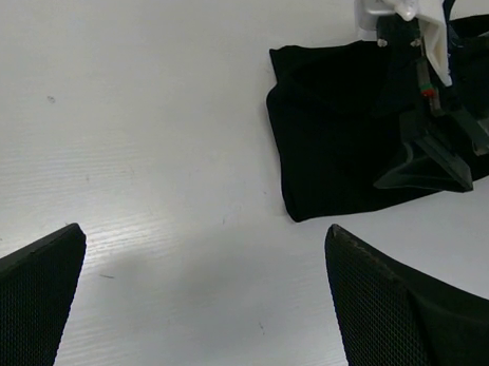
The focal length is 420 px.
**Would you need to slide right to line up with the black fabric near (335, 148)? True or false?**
True.

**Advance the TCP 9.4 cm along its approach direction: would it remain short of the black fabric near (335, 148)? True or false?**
True.

